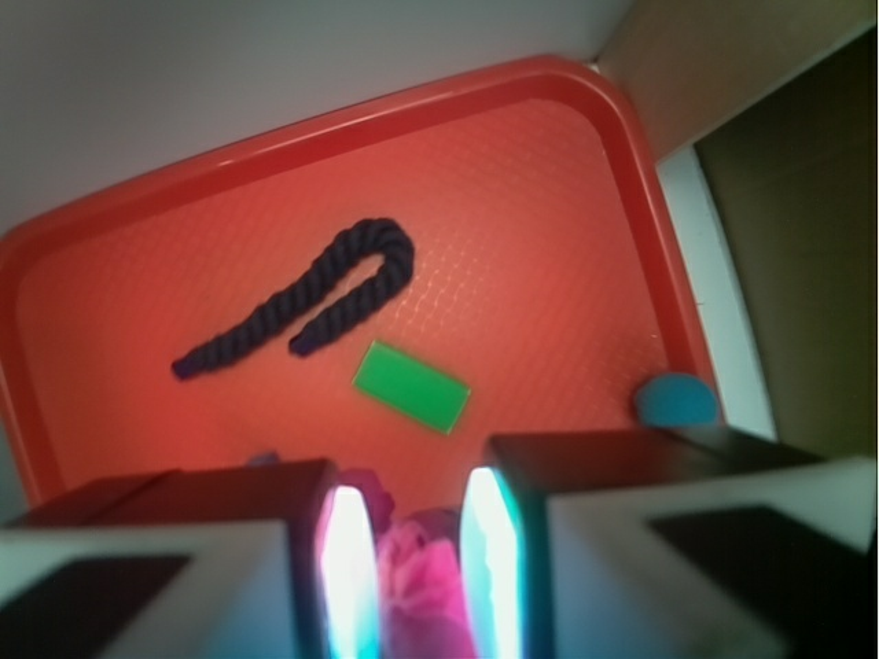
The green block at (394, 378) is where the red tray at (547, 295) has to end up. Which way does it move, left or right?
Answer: left
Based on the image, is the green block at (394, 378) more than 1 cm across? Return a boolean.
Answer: true
